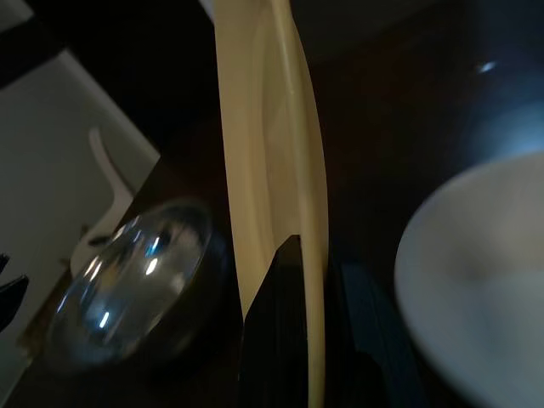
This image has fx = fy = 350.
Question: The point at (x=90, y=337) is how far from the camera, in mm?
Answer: Maybe 288 mm.

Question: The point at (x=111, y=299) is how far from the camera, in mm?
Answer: It's 316 mm away.

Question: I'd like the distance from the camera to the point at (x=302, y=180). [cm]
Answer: It's 7.0 cm away.

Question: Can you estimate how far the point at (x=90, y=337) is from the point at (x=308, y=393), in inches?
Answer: Somewhere around 11.3 in.

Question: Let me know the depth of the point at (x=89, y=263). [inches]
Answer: Roughly 13.8 in from the viewpoint.

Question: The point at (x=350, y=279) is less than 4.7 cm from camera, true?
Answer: no

